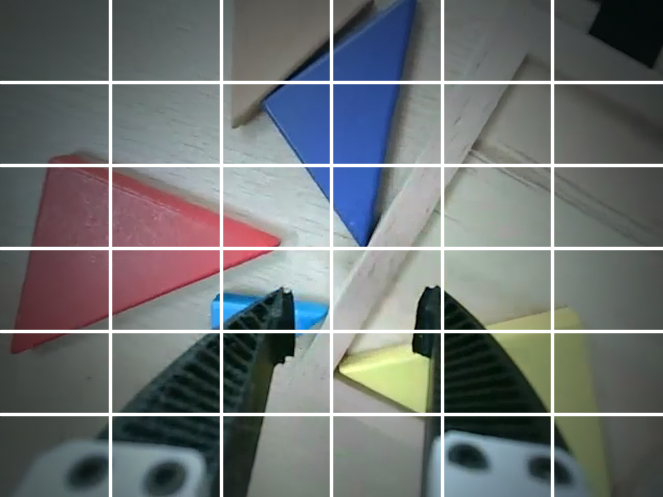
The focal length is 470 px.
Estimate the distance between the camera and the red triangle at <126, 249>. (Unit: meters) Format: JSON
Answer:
{"estimate_m": 0.143}
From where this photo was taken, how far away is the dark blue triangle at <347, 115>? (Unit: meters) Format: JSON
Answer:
{"estimate_m": 0.125}
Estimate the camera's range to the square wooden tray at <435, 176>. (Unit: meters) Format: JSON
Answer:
{"estimate_m": 0.126}
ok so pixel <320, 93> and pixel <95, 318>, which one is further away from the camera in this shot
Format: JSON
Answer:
{"estimate": "pixel <95, 318>"}
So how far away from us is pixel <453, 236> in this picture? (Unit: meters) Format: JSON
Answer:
{"estimate_m": 0.134}
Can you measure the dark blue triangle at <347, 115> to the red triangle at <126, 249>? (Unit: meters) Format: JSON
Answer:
{"estimate_m": 0.078}
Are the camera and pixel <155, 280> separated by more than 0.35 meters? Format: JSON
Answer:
{"estimate": false}
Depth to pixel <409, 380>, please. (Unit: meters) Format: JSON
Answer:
{"estimate_m": 0.142}
